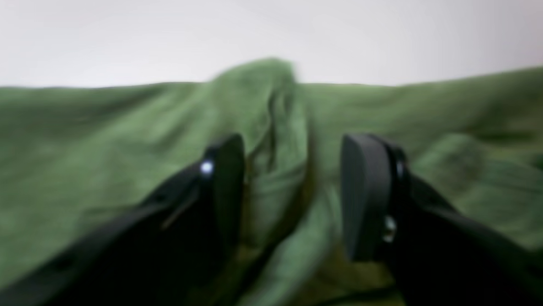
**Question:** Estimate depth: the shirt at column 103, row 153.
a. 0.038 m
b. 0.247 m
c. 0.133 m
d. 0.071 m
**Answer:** c

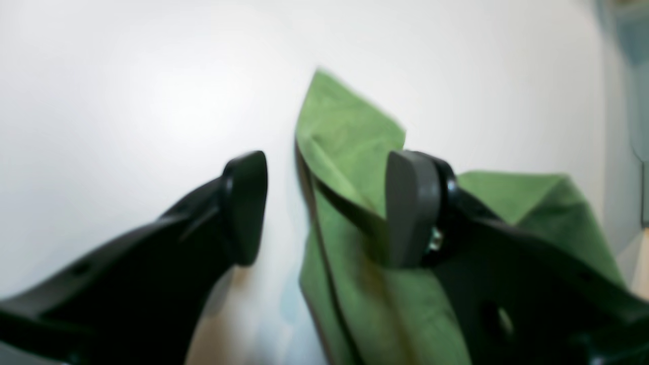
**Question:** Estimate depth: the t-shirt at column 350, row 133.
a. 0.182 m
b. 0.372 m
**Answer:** a

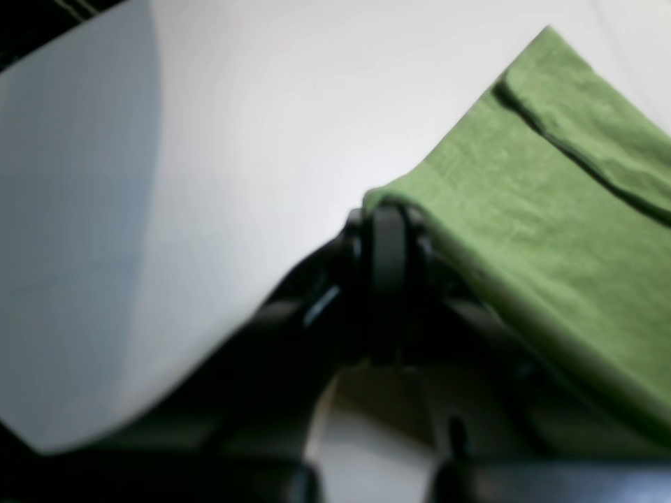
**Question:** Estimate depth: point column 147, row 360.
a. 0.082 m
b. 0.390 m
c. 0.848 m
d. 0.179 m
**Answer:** d

